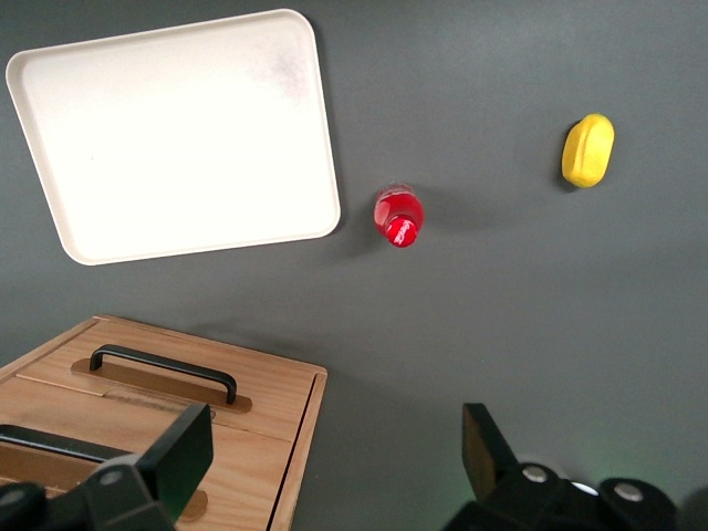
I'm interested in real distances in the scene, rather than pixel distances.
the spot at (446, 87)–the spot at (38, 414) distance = 547 mm
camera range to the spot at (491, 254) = 557 mm
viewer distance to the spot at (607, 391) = 607 mm
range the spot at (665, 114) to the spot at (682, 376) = 362 mm
